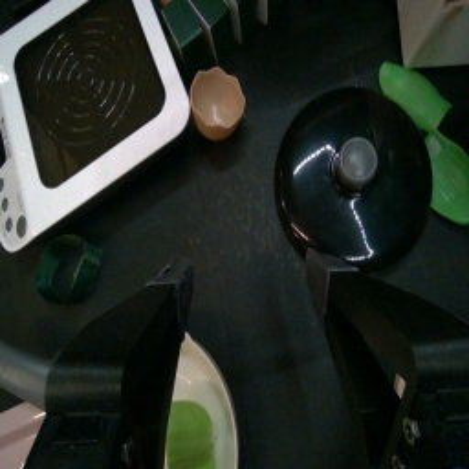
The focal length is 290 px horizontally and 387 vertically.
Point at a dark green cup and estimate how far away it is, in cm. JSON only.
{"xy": [70, 270], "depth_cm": 24.7}
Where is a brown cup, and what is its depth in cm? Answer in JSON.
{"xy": [218, 105], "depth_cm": 24.3}
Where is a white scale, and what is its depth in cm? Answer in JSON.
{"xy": [83, 94], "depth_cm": 24.6}
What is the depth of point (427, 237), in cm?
22.1
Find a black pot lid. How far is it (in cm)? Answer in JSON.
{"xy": [358, 174], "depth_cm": 20.5}
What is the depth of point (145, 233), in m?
0.25
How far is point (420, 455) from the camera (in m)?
0.07
